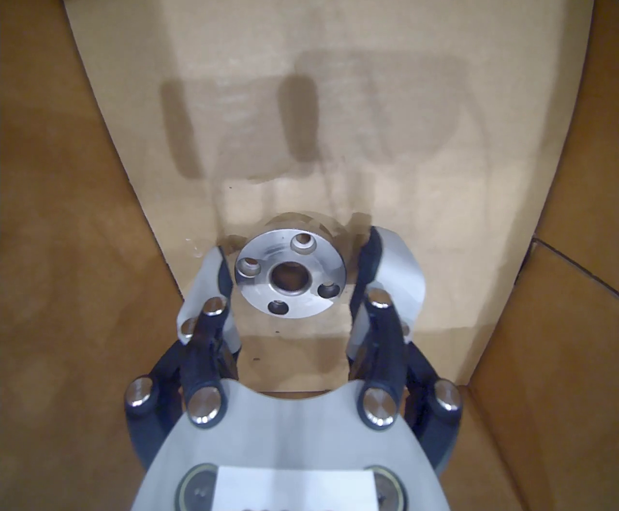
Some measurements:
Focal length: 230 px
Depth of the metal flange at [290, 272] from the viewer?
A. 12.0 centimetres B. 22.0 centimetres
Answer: A
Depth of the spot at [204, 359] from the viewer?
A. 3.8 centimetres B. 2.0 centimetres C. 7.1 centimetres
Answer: C
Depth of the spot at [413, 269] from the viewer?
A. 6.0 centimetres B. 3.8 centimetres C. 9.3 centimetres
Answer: C
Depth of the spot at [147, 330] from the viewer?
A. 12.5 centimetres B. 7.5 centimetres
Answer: A
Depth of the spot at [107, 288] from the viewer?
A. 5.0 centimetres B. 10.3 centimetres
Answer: B
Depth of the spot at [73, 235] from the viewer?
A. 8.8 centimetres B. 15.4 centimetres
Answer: A
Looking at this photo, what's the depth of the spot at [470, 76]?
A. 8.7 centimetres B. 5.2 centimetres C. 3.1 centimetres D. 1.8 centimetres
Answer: A
